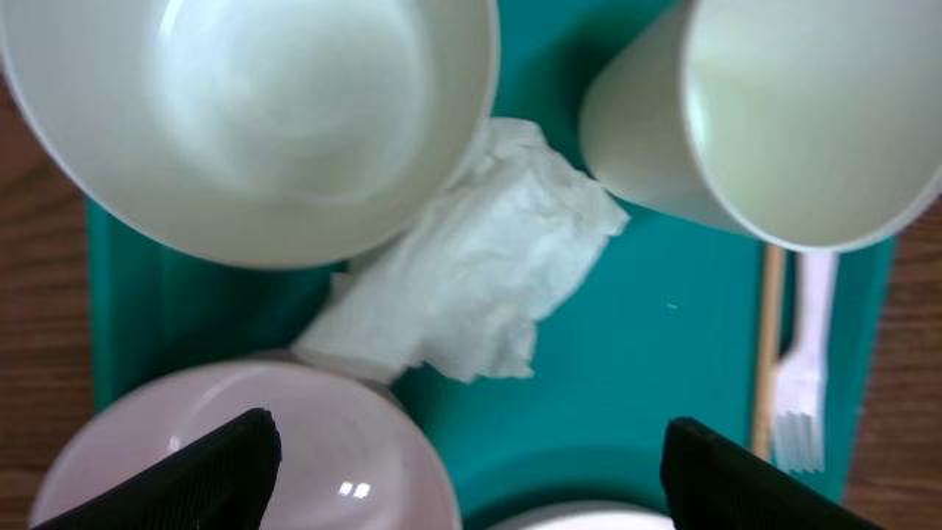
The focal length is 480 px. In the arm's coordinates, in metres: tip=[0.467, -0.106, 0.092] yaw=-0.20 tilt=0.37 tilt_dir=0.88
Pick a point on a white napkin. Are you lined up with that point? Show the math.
White napkin: pixel (443, 302)
Where the gripper would land: (433, 340)
Gap right in the image: about 0.003 m
Gap up in the image: about 0.014 m
Image right, in the arm's axes = (cos(yaw), sin(yaw)) = (cos(-0.20), sin(-0.20)) = (0.980, -0.199)
Image up, in the arm's axes = (-sin(yaw), cos(yaw)) = (0.199, 0.980)
Move = gap right * image right + gap up * image up = 0.003 * (0.980, -0.199) + 0.014 * (0.199, 0.980) = (0.006, 0.013) m
Goal = tip + move = (0.467, -0.106) + (0.006, 0.013) = (0.473, -0.093) m
Length of the move = sqrt(0.006^2 + 0.013^2) = 0.014 m
Lined up (within 0.02 m)? 0.014 < 0.02, so yes
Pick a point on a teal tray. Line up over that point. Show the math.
Teal tray: pixel (548, 439)
Where the gripper would land: (433, 340)
Gap right in the image: about 0.052 m
Gap up in the image: about -0.054 m
Image right, in the arm's axes = (cos(yaw), sin(yaw)) = (cos(-0.20), sin(-0.20)) = (0.980, -0.199)
Image up, in the arm's axes = (-sin(yaw), cos(yaw)) = (0.199, 0.980)
Move = gap right * image right + gap up * image up = 0.052 * (0.980, -0.199) + (-0.054) * (0.199, 0.980) = (0.040, -0.063) m
Goal = tip + move = (0.467, -0.106) + (0.040, -0.063) = (0.507, -0.169) m
Length of the move = sqrt(0.040^2 + (-0.063)^2) = 0.075 m
Lined up before the move (within 0.02 m)? 0.075 >= 0.02, so no
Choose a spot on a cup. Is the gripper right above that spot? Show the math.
Cup: pixel (760, 125)
Where the gripper would land: (433, 340)
Gap right in the image: about 0.111 m
Gap up in the image: about 0.073 m
Image right, in the arm's axes = (cos(yaw), sin(yaw)) = (cos(-0.20), sin(-0.20)) = (0.980, -0.199)
Image up, in the arm's axes = (-sin(yaw), cos(yaw)) = (0.199, 0.980)
Move = gap right * image right + gap up * image up = 0.111 * (0.980, -0.199) + 0.073 * (0.199, 0.980) = (0.123, 0.049) m
Goal = tip + move = (0.467, -0.106) + (0.123, 0.049) = (0.590, -0.057) m
Length of the move = sqrt(0.123^2 + 0.049^2) = 0.132 m
Lined up (within 0.02 m)? 0.132 >= 0.02, so no
